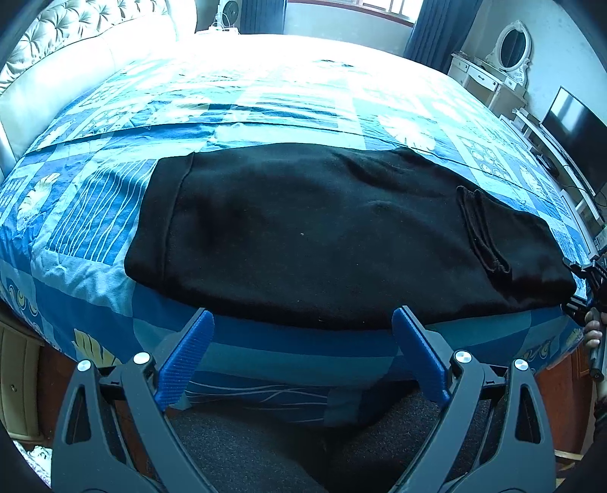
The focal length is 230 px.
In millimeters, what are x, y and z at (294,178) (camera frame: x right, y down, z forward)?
(-8, -60, 206)

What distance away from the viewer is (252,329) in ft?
0.536

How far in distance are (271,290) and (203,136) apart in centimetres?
26.3

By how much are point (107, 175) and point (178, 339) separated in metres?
0.299

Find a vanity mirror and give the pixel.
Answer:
(510, 47)

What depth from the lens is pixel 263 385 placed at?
0.616 ft

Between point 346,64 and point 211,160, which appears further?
point 346,64

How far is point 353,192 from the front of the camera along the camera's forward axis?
0.215 m

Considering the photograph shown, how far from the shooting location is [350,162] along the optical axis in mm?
238

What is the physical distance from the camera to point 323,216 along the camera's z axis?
7.54 inches

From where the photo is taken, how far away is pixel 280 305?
0.152 metres

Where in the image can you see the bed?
(87, 265)

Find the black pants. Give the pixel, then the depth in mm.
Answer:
(323, 231), 184 mm

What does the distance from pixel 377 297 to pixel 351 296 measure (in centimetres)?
2.0

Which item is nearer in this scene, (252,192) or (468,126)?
(252,192)

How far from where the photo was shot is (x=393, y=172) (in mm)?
253

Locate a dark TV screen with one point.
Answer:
[573, 135]

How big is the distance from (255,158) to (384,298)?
17.4cm

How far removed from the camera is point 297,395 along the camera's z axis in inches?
7.69

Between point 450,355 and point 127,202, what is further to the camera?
point 127,202

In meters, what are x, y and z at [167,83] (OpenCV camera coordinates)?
(-0.364, -0.435, 0.437)
